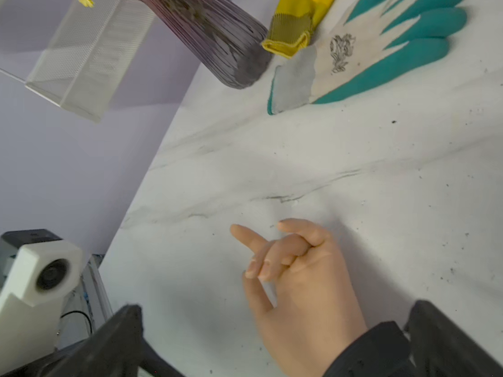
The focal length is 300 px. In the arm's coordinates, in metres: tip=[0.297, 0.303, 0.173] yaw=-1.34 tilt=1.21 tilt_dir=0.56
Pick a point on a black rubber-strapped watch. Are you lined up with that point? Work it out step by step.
Black rubber-strapped watch: pixel (372, 371)
Spot straight below the gripper: (437, 352)
Error right in the image ≈ -0.015 m
Error up in the image ≈ -0.011 m
Image right, in the arm's axes = (cos(yaw), sin(yaw)) = (cos(-1.34), sin(-1.34)) = (0.229, -0.973)
Image up, in the arm's axes = (-sin(yaw), cos(yaw)) = (0.973, 0.229)
Move = error right × image right + error up × image up = -0.015 × (0.229, -0.973) + (-0.011) × (0.973, 0.229) = (-0.014, 0.012) m
Target = tip + move = (0.297, 0.303) + (-0.014, 0.012) = (0.283, 0.315) m
Distance to move = √((-0.014)² + 0.012²) = 0.018 m
Lined up (within 0.02 m)? 0.018 < 0.02, so yes
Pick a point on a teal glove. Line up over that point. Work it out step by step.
Teal glove: pixel (387, 36)
Spot straight below the gripper: (437, 352)
Error right in the image ≈ 0.035 m, ignoring height (the point only appears left of the landing spot because of the viewpoint)
Error up in the image ≈ 0.234 m
Image right, in the arm's axes = (cos(yaw), sin(yaw)) = (cos(-1.34), sin(-1.34)) = (0.229, -0.973)
Image up, in the arm's axes = (-sin(yaw), cos(yaw)) = (0.973, 0.229)
Move = error right × image right + error up × image up = 0.035 × (0.229, -0.973) + 0.234 × (0.973, 0.229) = (0.236, 0.020) m
Target = tip + move = (0.297, 0.303) + (0.236, 0.020) = (0.533, 0.323) m
Distance to move = √(0.236² + 0.020²) = 0.237 m
Lined up to begin with (within 0.02 m)? 0.237 ≥ 0.02, so no
